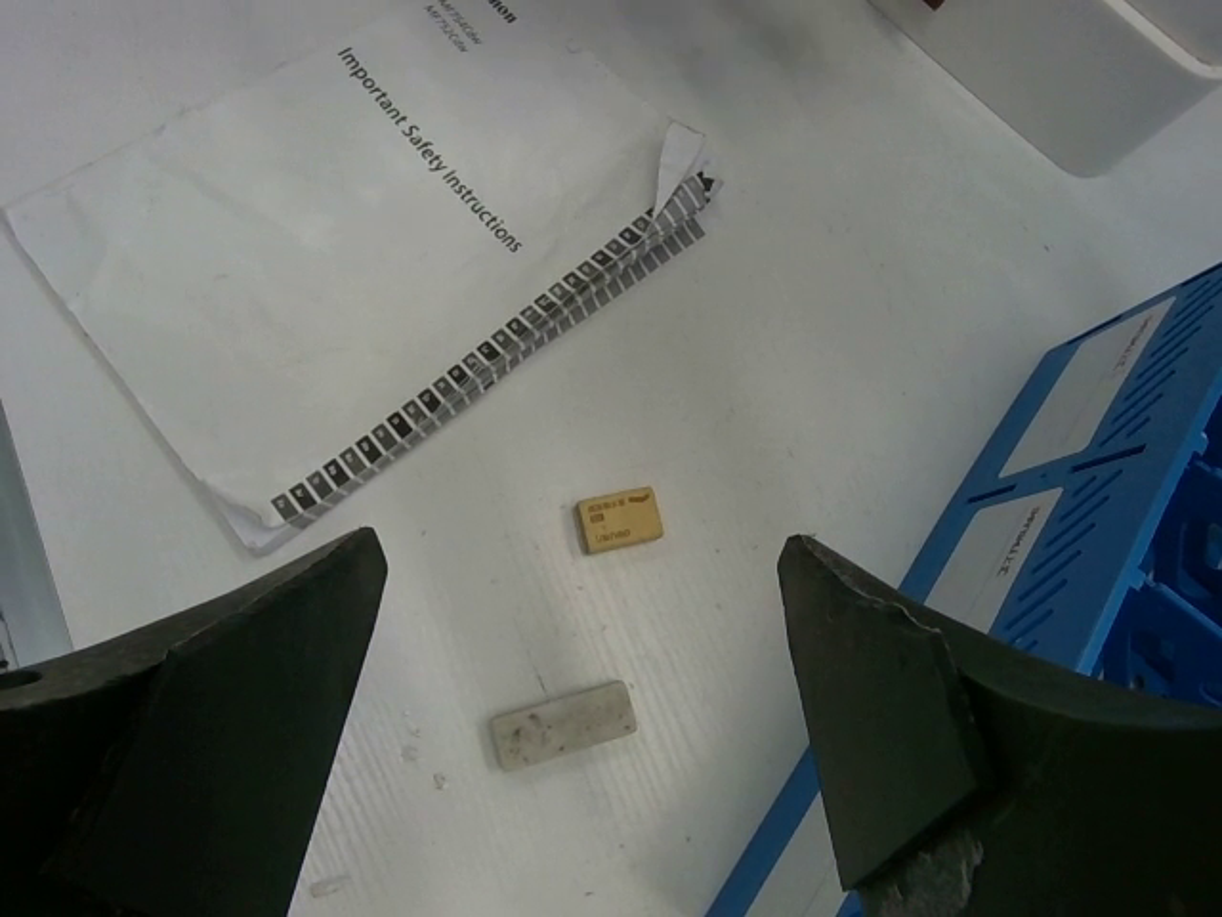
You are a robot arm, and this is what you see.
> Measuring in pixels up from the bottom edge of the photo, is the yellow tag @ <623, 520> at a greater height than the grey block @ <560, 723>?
yes
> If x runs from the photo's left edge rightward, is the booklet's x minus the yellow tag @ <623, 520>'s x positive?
no
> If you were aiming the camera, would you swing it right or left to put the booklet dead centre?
left
